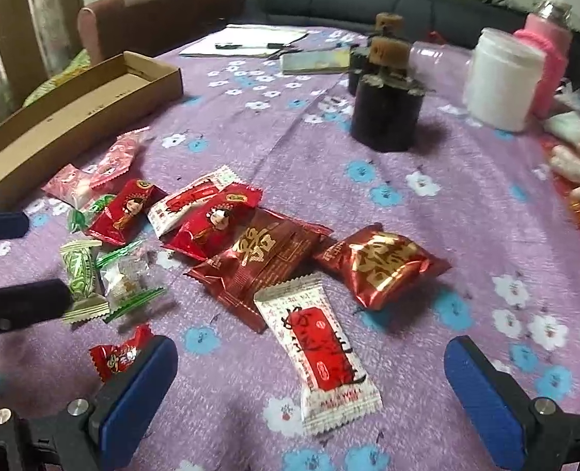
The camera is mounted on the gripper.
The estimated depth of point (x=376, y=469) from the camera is 108 mm.
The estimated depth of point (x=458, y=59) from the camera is 305 mm.
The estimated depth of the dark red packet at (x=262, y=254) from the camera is 169 mm.
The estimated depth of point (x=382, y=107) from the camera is 229 mm.
